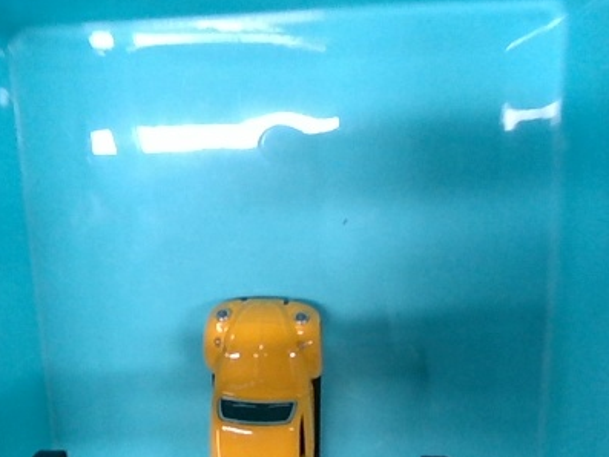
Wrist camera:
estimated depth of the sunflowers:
Not in frame
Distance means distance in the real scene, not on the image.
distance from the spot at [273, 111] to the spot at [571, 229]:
12.2 centimetres
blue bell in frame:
NO
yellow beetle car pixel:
[264, 428]
